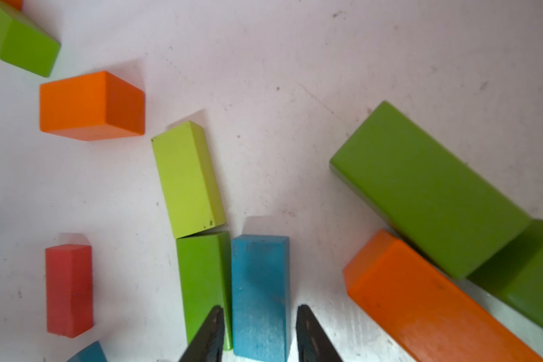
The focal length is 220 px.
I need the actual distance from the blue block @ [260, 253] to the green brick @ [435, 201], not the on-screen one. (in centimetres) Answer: 7.8
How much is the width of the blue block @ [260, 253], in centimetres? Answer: 3.2
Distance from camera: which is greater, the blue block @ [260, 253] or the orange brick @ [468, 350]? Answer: blue block
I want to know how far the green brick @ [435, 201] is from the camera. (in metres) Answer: 0.078
